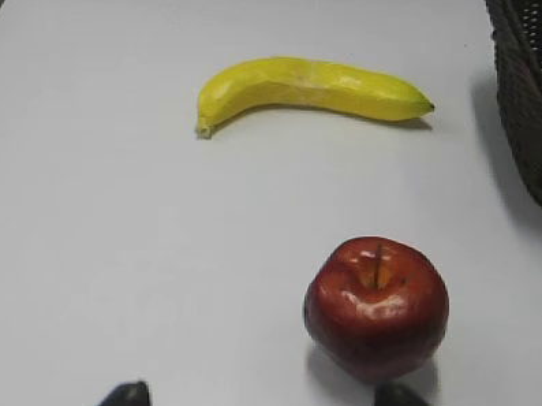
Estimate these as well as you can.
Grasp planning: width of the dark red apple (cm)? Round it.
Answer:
approximately 7 cm
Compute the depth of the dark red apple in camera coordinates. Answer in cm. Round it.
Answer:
approximately 32 cm
